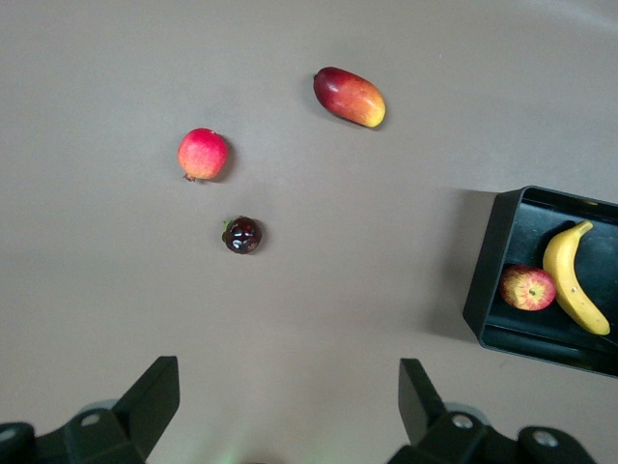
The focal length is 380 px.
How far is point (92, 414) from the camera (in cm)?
10.5
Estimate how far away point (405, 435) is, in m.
0.67
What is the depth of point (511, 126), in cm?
59.9
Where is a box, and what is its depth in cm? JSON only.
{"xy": [526, 217], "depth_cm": 61.3}
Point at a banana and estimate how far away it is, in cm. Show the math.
Location: (558, 258)
Opposite edges: (565, 231), (581, 327)
Size in pixels = √((581 - 565)² + (327 - 231)²) = 97 px
Actual size ≈ 15.8 cm
Depth = focal length · actual size / size in pixels = 380 · 15.8 / 97 = 61.9 cm
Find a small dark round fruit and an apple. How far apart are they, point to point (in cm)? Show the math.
Small dark round fruit: at (241, 237), depth ≈ 59.2 cm
Apple: at (526, 287), depth ≈ 56.9 cm
Offset in the image plane ≈ 44.6 cm
Depth offset = 59.2 - 56.9 = 2.3 cm
Straight-line distance = √(offset in the image plane² + depth offset²) = √(44.6² + 2.3²) = 44.7 cm
